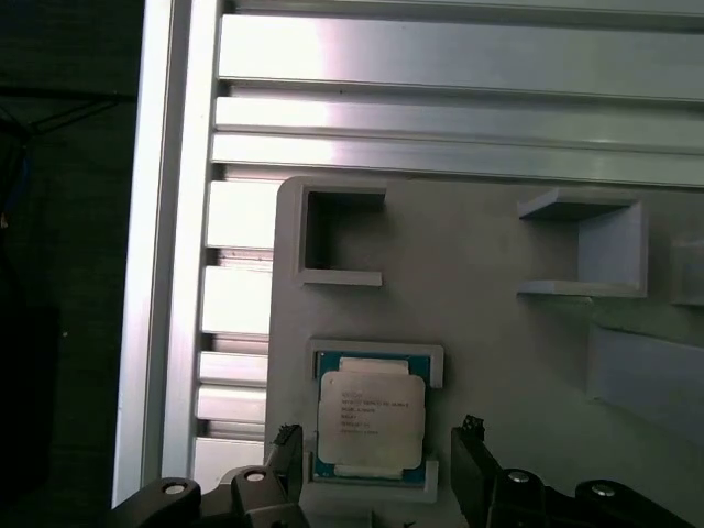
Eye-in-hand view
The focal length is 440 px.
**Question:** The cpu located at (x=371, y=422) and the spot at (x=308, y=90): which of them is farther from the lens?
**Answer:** Looks like the spot at (x=308, y=90).

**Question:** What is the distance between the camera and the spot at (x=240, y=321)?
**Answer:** I'd say 20 centimeters.

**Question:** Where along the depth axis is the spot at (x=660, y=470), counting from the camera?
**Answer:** About 19 centimeters.

